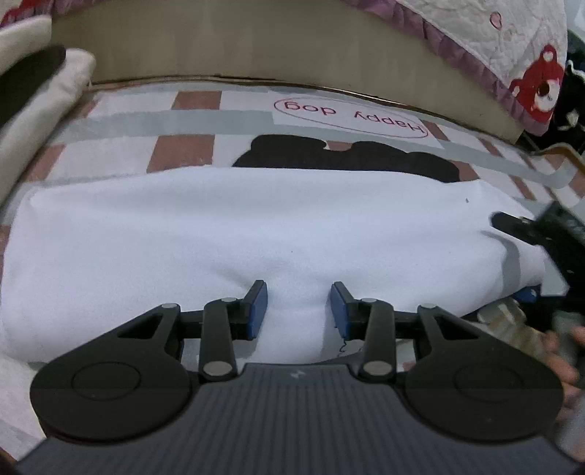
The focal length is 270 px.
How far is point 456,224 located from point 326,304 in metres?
0.133

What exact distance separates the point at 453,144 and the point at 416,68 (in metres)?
0.170

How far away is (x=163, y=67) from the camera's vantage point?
1.239 feet

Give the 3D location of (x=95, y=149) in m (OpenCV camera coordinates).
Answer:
(-0.249, -0.102, 0.261)

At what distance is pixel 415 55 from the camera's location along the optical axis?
15.94 inches

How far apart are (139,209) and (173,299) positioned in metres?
0.072

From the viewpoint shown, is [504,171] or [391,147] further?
[504,171]

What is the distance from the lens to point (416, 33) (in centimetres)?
36.3

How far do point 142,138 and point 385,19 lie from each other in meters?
0.429

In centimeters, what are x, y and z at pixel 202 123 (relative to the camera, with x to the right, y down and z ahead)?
(-12.2, -14.0, 32.3)

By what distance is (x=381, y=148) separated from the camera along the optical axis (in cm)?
37.4

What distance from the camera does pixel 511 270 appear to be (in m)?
0.172

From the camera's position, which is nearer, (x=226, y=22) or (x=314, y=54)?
(x=226, y=22)

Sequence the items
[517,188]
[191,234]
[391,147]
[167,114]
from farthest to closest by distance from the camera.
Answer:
[517,188] > [391,147] > [167,114] > [191,234]

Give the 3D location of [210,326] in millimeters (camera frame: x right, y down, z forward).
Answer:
(-28, 31, 82)

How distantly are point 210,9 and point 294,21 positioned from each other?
140 millimetres

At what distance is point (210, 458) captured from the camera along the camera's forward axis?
35 millimetres

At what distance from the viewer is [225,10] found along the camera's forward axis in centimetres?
31.9

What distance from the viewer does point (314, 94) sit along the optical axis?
0.443m

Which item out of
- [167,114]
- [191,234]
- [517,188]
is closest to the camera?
[191,234]

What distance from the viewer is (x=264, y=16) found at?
1.115ft

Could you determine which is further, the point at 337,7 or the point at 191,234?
the point at 337,7

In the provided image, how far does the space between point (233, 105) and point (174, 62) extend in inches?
6.52
